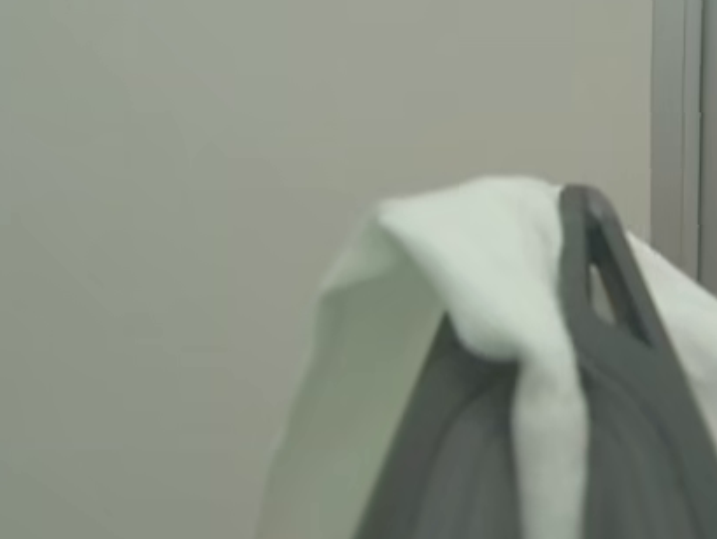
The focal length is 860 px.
measured depth of the point at (132, 144): 421 mm
the point at (127, 438) z distance from camera: 438 mm
camera range to the point at (367, 185): 426 mm
estimated depth of the point at (30, 353): 430 mm
depth to the point at (107, 325): 429 mm
the point at (155, 251) distance from viewpoint: 427 mm
the point at (174, 21) to the point at (107, 325) straight line: 141 mm
